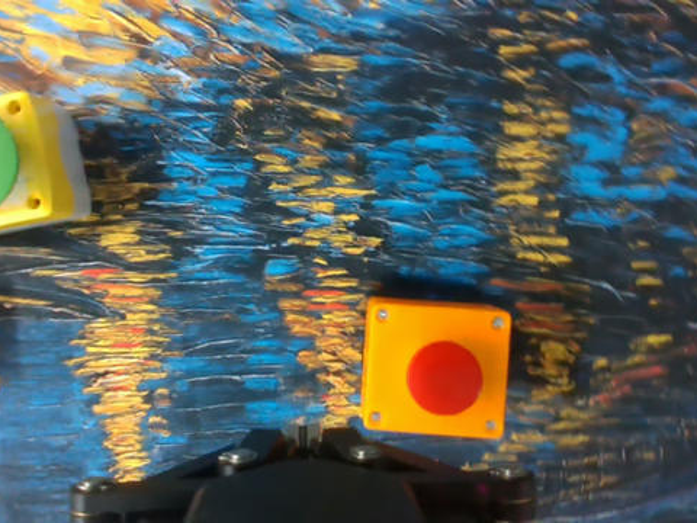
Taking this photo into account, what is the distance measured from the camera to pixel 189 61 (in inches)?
16.42

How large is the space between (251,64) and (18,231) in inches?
7.31

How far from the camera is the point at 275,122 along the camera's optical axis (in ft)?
1.38

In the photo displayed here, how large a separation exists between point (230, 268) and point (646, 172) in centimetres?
27.7

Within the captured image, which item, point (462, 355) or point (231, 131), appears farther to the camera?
point (231, 131)

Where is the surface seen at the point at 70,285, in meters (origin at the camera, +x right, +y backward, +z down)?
(-0.181, -0.421, 0.016)

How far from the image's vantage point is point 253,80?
41.9cm

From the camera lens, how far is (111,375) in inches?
16.73

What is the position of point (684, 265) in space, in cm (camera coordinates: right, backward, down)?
(21.9, -44.1, 0.2)

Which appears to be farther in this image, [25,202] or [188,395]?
[188,395]

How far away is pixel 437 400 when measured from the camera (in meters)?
0.35

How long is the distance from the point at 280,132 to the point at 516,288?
18.4 cm

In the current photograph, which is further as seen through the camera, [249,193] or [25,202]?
[249,193]

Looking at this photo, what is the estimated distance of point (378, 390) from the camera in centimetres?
36.9

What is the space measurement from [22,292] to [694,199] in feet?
1.45

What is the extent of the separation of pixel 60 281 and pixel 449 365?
0.835ft

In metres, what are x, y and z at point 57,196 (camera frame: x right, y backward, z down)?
(-0.164, -0.364, -0.036)

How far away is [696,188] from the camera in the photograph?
439mm

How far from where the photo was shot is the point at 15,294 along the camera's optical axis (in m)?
0.42

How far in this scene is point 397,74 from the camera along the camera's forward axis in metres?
0.42

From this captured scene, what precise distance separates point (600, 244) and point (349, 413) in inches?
7.77
